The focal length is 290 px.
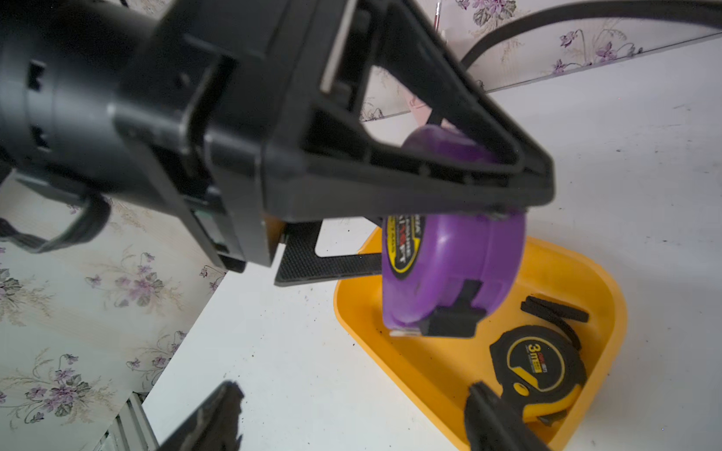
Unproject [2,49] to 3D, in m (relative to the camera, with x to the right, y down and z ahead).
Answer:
(-0.092, -0.042, 0.071)

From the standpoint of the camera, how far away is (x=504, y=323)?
0.293 m

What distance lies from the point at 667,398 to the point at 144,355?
0.784m

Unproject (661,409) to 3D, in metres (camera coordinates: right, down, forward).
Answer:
(0.208, 0.119, 0.212)

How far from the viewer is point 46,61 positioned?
0.072m

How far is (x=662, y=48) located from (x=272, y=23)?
0.552m

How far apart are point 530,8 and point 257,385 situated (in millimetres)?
647

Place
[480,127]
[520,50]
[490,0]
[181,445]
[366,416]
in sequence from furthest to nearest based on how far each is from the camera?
[520,50], [490,0], [366,416], [480,127], [181,445]

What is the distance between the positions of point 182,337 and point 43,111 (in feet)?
2.329

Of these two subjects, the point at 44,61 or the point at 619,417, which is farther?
the point at 619,417

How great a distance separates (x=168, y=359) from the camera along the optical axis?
2.052 ft

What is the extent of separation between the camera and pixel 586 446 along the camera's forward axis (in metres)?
0.219

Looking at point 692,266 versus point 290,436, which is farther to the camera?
point 290,436

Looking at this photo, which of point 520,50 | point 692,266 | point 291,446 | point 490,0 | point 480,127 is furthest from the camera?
point 520,50

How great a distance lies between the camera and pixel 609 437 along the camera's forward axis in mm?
216

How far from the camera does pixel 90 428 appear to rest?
53.1 centimetres

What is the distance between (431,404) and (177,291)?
0.611 meters

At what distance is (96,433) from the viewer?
539 mm

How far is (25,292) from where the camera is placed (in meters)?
0.462

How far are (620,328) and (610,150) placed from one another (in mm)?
230

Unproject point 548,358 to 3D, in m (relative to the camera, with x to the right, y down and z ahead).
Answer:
(0.142, 0.095, 0.231)

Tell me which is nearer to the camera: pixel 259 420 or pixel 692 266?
pixel 692 266

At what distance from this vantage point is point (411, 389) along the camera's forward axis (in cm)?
24.9
